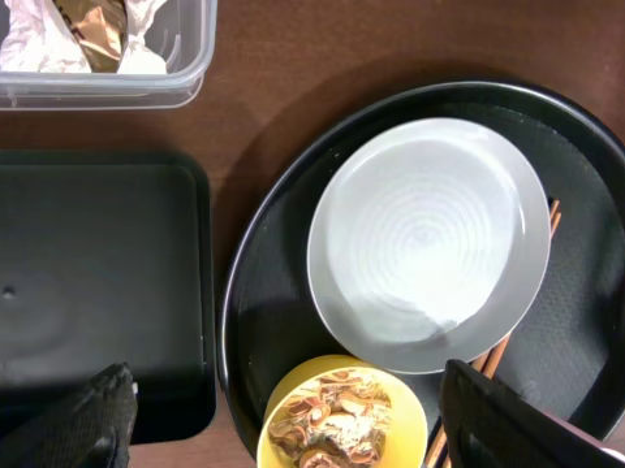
Query: Please tell me the depth of the crumpled white paper tissue at 38,38 as seen from the camera. Roughly is fine.
Result: 0.24 meters
Query: How far off is point 456,427 from the crumpled white paper tissue at 38,38? Roughly is fine.
Result: 0.28 meters
Query: More than 0.46 meters between the camera and the shallow black rectangular tray at 4,286? Yes or no?
Result: No
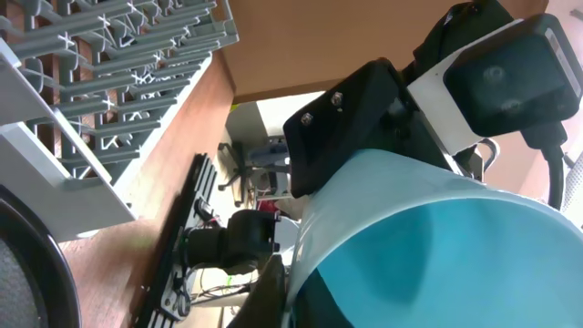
Query: Please tell me the depth of the cup at 437,246 as seen from the camera. Roughly is fine.
Result: 0.13 meters
Query: How far off is the cup at 437,246 from point 136,305? Roughly is fine.
Result: 0.39 meters
Query: More than 0.19 meters between the camera and point 100,243? Yes or no?
Result: Yes
